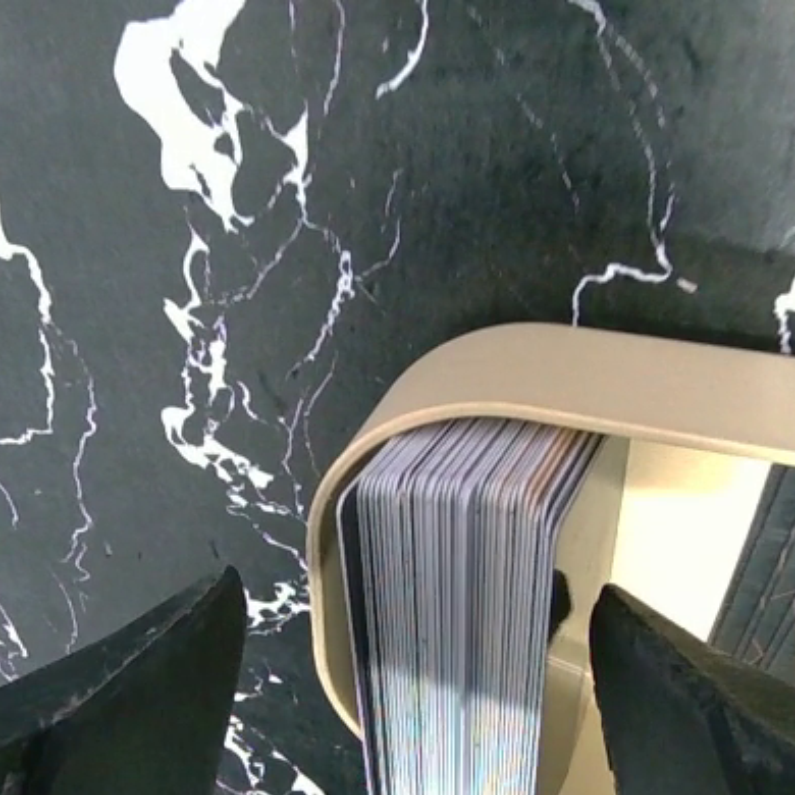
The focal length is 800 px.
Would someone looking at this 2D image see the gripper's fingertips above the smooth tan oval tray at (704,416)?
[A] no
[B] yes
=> [A]
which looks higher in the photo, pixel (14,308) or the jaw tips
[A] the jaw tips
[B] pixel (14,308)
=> [B]
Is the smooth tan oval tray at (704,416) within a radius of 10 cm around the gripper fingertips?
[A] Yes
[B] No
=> [A]
